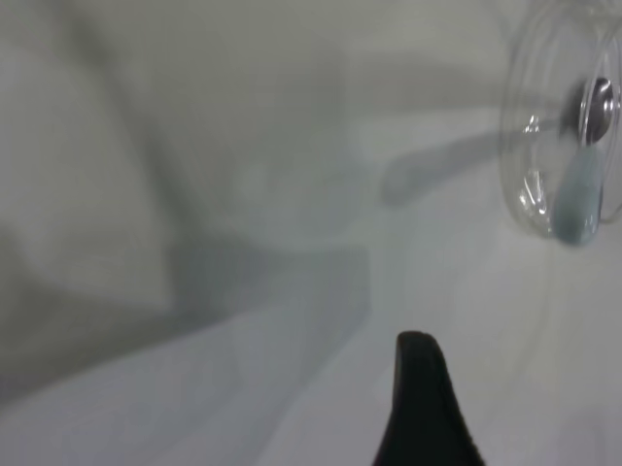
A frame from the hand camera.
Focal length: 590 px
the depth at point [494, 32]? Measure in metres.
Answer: Maybe 0.201 metres.
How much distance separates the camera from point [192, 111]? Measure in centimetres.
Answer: It's 12.3 centimetres away.
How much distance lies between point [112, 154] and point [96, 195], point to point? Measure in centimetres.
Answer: Straight line: 0.8 centimetres.
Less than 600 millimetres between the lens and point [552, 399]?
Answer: Yes.
